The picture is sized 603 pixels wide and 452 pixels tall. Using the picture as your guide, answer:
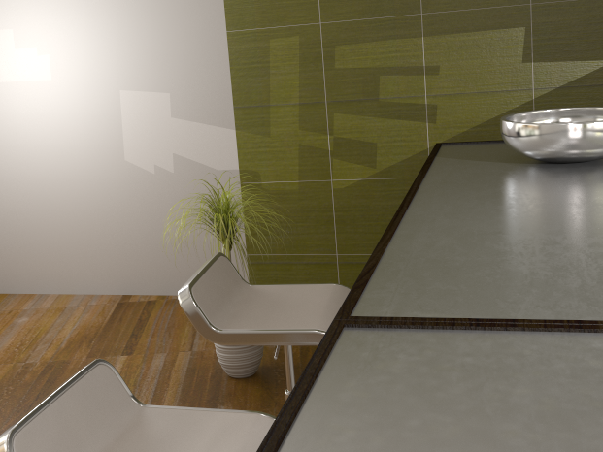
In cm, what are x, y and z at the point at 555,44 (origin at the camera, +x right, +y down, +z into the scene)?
(123, -89, 424)

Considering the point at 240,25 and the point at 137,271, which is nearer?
the point at 240,25

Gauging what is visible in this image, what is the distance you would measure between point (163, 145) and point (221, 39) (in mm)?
700

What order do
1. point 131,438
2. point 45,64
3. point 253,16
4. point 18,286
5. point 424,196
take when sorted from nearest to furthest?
point 131,438
point 424,196
point 253,16
point 45,64
point 18,286

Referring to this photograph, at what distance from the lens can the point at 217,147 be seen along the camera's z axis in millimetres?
4777

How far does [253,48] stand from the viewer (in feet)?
15.1

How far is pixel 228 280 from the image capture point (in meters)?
2.50

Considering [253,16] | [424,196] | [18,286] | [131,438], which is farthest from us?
[18,286]

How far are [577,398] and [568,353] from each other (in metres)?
0.11

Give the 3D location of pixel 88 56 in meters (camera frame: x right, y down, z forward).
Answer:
(-1.22, -0.97, 4.83)

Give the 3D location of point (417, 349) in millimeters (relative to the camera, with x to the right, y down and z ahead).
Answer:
(128, 138, 980)

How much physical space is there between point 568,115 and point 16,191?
3811 millimetres

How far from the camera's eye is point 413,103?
447cm

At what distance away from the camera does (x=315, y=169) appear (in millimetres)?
4673

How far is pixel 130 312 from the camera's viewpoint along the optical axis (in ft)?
15.7

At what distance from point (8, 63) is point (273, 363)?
2.47 m

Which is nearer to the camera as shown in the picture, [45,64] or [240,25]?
[240,25]

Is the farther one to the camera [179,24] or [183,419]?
[179,24]

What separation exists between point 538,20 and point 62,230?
9.62ft

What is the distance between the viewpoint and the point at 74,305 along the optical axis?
5.01 meters

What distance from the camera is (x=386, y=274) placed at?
4.15ft

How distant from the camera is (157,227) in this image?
4.98 meters

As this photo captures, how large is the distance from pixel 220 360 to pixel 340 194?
1.30 m
